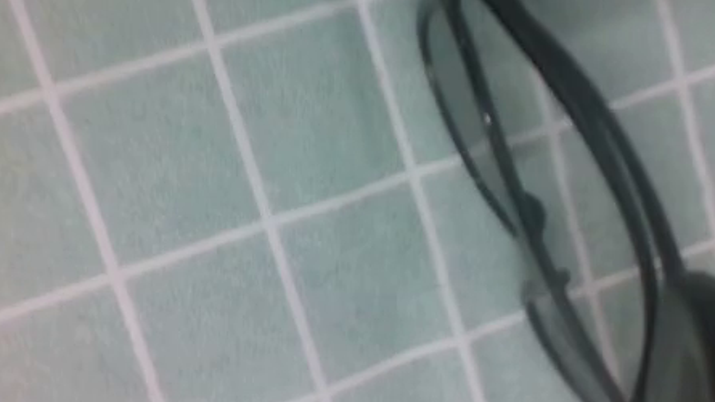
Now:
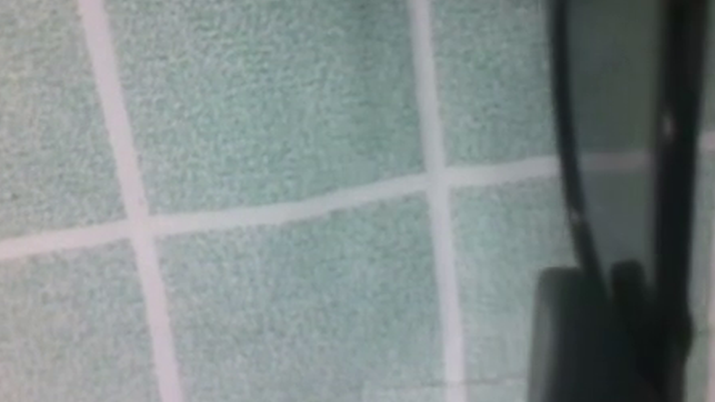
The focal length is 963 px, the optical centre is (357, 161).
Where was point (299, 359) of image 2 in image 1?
[360, 283]
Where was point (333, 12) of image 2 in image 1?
[347, 98]
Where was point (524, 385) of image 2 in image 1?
[481, 281]
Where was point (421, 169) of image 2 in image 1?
[403, 169]
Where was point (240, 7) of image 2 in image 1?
[304, 103]
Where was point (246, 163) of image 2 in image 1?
[318, 179]
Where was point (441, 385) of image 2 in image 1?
[437, 287]
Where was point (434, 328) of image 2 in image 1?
[427, 255]
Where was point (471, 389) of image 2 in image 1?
[454, 287]
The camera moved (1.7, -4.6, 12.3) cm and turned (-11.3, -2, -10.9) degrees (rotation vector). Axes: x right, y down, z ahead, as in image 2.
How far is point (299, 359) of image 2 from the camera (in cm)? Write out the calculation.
Same point in image 1: (360, 283)
Lens distortion: small
Without the rotation = (360, 283) rotated by (11.3, 2, 10.9) degrees = (388, 95)
Parallax in y = 95 - 359 = -264 px
Pixels from centre = 95 - 161 = -66 px
Depth = (focal length * move down - pixels from centre * move ahead) / parallax = (963 * (-4.6) - (-66) * 12.3) / (-264) = (-4429.8 - (-811.8)) / (-264) = -3618 / (-264) = 13.7 cm
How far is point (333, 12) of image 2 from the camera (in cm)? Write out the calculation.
Same point in image 1: (347, 98)
Lens distortion: small
Without the rotation = (347, 98) rotated by (11.3, 2, 10.9) degrees = (412, -94)
Parallax in y = -94 - 12 = -106 px
Pixels from centre = -94 - 161 = -255 px
Depth = (focal length * move down - pixels from centre * move ahead) / parallax = (963 * (-4.6) - (-255) * 12.3) / (-106) = (-4429.8 - (-3136.5)) / (-106) = -1293.3 / (-106) = 12.2 cm
